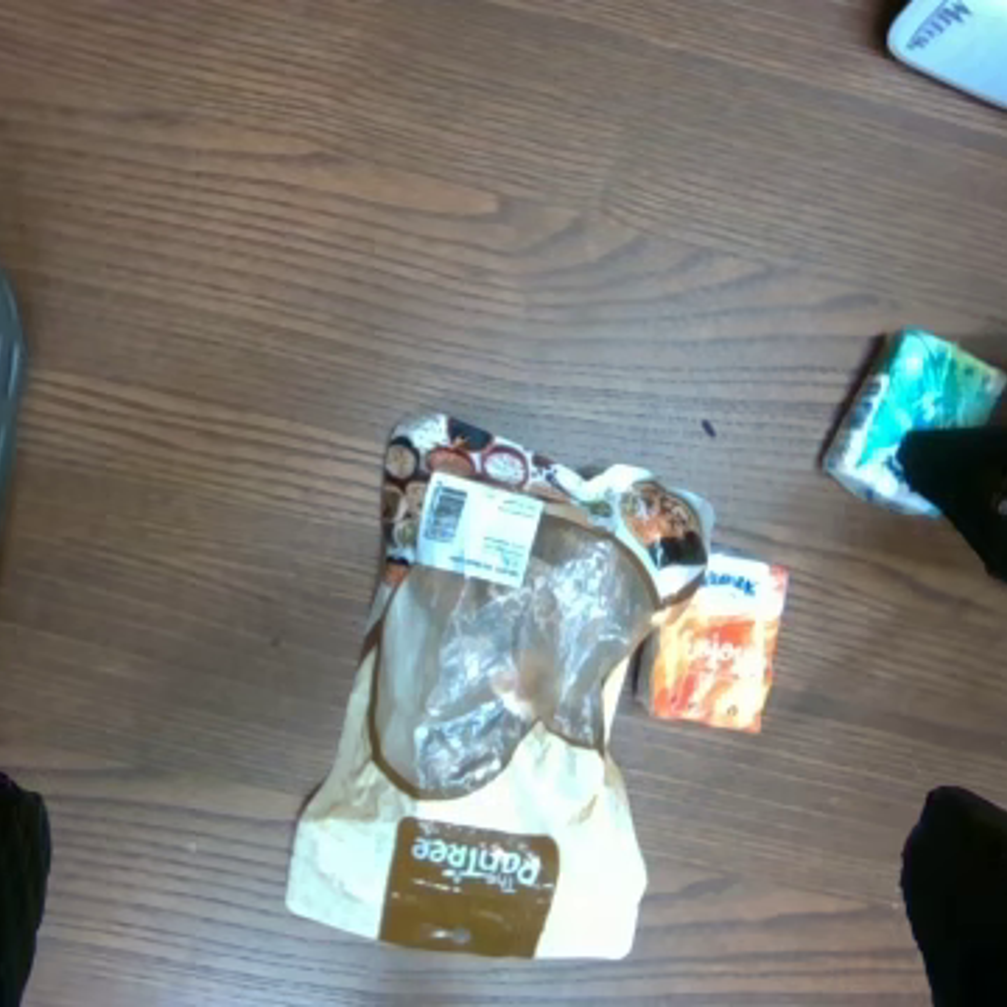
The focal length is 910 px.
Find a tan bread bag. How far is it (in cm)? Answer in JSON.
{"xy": [468, 848], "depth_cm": 37.4}
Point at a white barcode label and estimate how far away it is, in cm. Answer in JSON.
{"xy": [479, 521], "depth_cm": 38.0}
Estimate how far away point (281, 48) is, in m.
0.402
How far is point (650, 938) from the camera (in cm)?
41.4
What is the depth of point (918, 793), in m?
0.427
